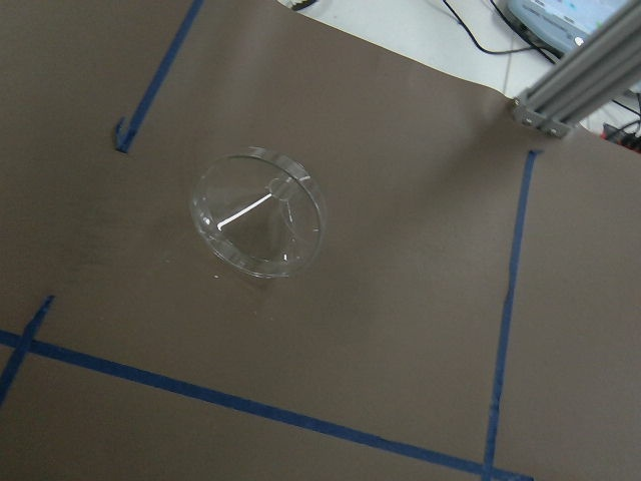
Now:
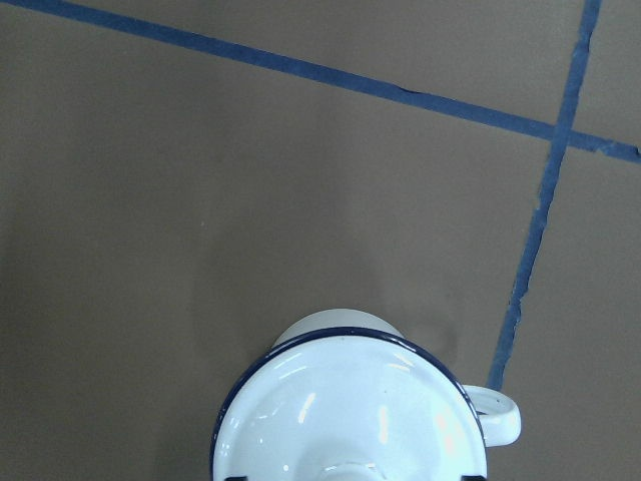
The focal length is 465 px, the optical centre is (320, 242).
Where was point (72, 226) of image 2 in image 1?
out of view
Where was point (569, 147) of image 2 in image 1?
[492, 480]
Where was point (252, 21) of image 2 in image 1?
[280, 385]
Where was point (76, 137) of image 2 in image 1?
out of view
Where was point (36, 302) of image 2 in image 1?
out of view
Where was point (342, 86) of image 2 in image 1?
[342, 436]
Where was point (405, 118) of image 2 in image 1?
[386, 461]
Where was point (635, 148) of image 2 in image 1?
[531, 479]
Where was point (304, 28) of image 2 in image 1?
[317, 391]
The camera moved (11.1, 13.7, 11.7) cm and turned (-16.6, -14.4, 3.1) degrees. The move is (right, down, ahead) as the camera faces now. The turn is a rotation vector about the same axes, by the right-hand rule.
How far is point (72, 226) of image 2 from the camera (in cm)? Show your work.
Same point in image 1: out of view, so can't triangulate
Estimated depth: about 28.6 cm
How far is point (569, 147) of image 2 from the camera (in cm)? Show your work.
Same point in image 1: (492, 480)
Lens distortion: small
Corrected for the turn = (492, 480) rotated by (16.6, 14.4, -3.1) degrees = (626, 335)
Disparity in y = 335 - 147 = 188 px
Pixels from centre = 335 - 242 = 93 px
Depth = (focal length * move down - pixels from centre * move ahead) / disparity = (465 * 13.7 - 93 * 11.7) / 188 = (6370.5 - 1088.1) / 188 = 5282.4 / 188 = 28.1 cm
